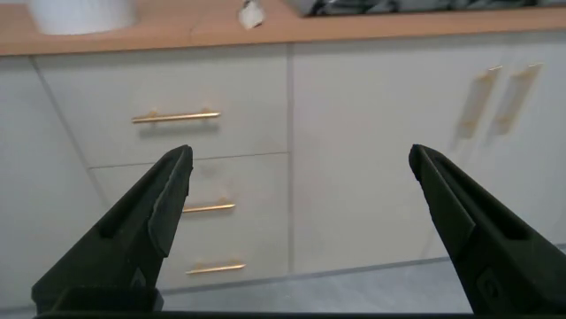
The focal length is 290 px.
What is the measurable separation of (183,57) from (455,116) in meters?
0.534

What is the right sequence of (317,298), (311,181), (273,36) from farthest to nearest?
1. (317,298)
2. (311,181)
3. (273,36)

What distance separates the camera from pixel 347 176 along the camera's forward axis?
0.655 meters

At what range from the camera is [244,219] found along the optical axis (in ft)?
2.273

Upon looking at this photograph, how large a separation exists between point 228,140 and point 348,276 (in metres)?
0.655

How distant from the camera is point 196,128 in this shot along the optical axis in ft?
1.750

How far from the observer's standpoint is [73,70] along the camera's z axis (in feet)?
1.452

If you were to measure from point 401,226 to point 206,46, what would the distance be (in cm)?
68.3

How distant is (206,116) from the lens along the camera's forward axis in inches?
20.23

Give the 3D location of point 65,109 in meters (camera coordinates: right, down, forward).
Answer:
(-0.361, -0.085, 0.477)

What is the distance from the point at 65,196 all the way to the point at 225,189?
1.055ft

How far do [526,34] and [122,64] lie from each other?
0.681m

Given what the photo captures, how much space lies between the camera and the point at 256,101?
1.698ft

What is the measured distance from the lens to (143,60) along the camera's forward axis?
1.469ft

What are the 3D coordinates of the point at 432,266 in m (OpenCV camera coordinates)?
(0.507, 0.355, 0.963)

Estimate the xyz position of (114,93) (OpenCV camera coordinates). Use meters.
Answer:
(-0.275, -0.110, 0.473)

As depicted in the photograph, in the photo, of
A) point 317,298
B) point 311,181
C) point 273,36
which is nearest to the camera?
point 273,36

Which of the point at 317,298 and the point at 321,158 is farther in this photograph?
the point at 317,298

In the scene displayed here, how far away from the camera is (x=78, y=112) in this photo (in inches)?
19.04

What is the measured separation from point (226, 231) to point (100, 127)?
36.2cm

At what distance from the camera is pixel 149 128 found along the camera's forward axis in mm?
519

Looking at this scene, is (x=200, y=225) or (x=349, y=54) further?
(x=200, y=225)

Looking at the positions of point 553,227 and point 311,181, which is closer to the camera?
point 311,181
